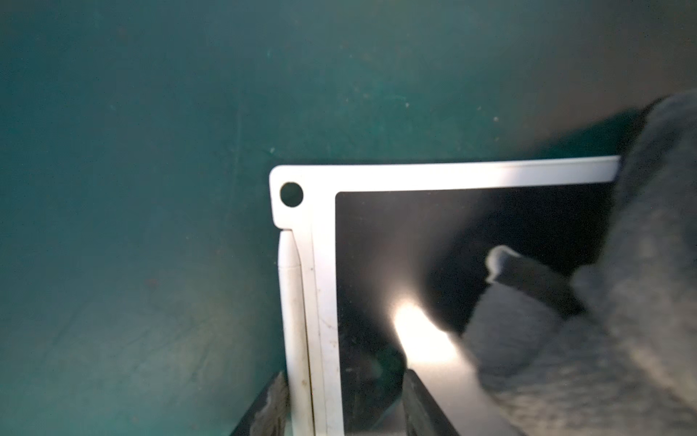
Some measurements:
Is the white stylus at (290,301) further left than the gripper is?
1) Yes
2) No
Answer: 1
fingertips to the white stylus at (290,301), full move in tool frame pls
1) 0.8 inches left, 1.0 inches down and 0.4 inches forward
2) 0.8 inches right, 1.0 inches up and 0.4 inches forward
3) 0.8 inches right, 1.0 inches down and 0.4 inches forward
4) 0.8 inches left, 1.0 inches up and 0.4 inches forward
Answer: 4
